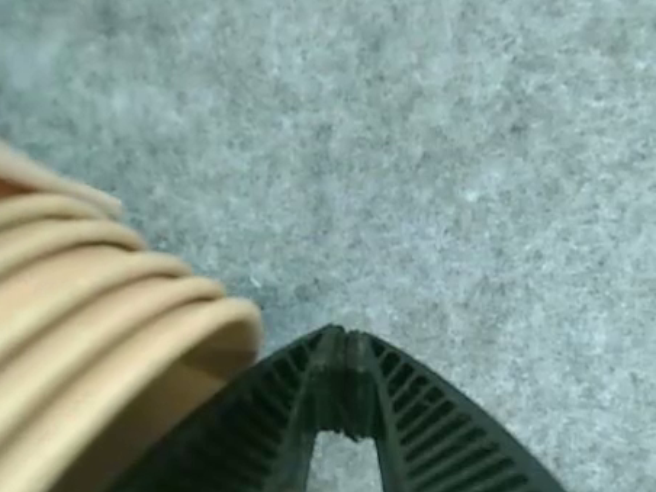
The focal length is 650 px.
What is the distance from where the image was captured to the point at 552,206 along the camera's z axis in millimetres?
140

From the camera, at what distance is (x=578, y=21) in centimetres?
14.2

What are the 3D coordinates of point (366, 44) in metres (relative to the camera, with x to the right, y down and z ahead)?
(0.008, -0.044, 0.141)

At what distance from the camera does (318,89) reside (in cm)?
14.1

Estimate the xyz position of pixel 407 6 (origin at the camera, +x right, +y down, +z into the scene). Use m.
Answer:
(0.017, -0.053, 0.142)

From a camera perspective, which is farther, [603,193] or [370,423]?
[603,193]

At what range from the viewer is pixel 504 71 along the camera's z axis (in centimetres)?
14.1

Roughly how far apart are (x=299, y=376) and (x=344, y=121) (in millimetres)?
58

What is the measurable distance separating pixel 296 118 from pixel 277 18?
0.072 ft

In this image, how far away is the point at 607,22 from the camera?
0.467 feet

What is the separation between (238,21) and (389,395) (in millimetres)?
85

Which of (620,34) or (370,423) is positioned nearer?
(370,423)

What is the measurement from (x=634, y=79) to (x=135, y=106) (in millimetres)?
109

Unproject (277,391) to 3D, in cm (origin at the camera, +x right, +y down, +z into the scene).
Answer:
(-0.8, 2.4, 10.9)

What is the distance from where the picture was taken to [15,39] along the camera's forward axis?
0.141m

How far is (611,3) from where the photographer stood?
0.468ft

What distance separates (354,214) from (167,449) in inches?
2.53

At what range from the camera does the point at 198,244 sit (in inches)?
5.48

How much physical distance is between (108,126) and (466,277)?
0.267ft

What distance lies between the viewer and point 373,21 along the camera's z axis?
5.58 inches
